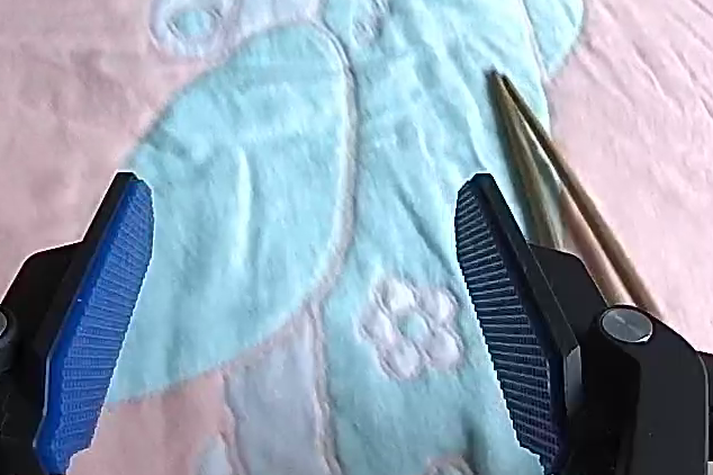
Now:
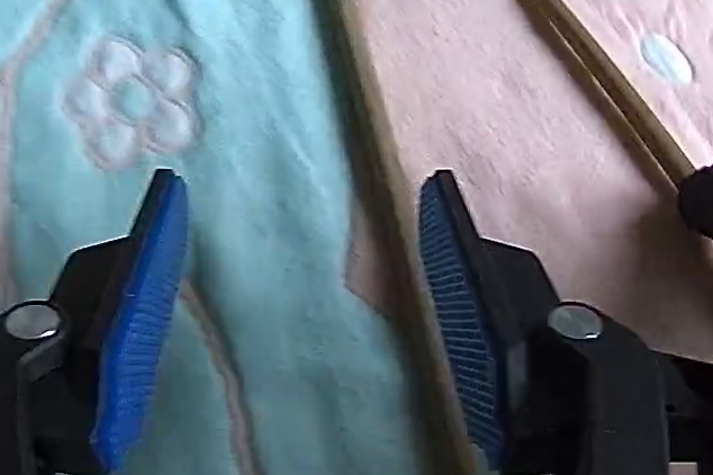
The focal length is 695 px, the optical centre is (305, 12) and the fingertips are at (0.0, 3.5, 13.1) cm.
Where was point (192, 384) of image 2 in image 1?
out of view
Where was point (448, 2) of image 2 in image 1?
[627, 244]
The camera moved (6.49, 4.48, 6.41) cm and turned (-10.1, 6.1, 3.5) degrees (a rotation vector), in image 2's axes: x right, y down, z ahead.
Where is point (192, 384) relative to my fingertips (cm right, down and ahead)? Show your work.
In image 1: out of view, so can't triangulate
Estimated depth ~ 13.3 cm
Right of the camera ~ -2.4 cm
Down from the camera ~ 8.0 cm
Offset = (right, down, depth) - fingertips = (-2.4, 8.0, 13.3) - (0.0, 3.5, 13.1) = (-2.4, 4.5, 0.2) cm
Would the fingertips close on that exact spot? no
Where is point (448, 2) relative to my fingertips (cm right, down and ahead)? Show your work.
In image 1: (627, 244)
Lens distortion: too large to triangulate
Estimated depth ~ 21.8 cm
Right of the camera = (x - centre x) * depth / focal length = (448 - 305) * 21.8 / 695 = 4.5 cm
Down from the camera = (y - centre y) * depth / focal length = (2 - 12) * 21.8 / 695 = -0.3 cm
Offset = (right, down, depth) - fingertips = (4.5, -0.3, 21.8) - (0.0, 3.5, 13.1) = (4.5, -3.8, 8.7) cm
Would the fingertips close on that exact spot? no
